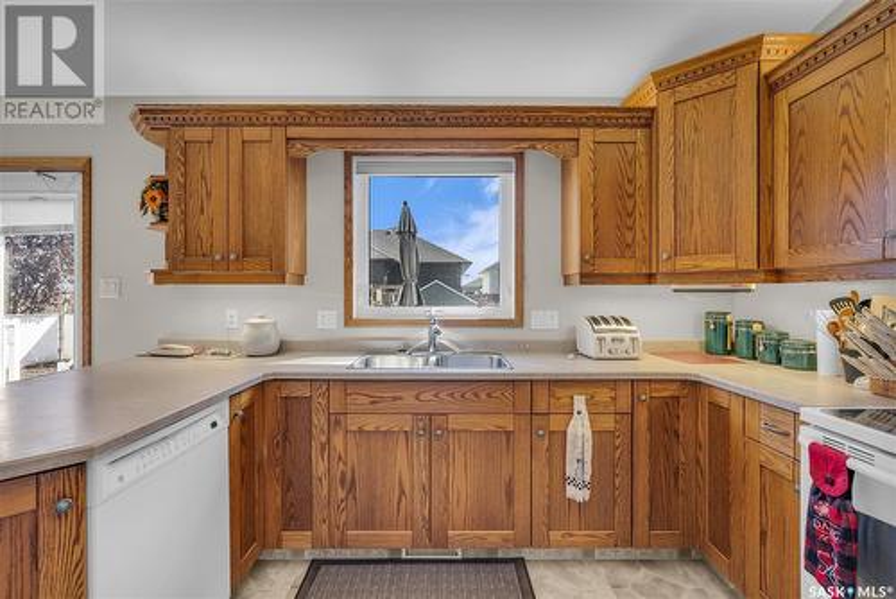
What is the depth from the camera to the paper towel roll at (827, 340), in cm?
199.4
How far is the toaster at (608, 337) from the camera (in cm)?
245.3
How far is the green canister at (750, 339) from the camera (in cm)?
251.8
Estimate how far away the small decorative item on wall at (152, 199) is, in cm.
241.4
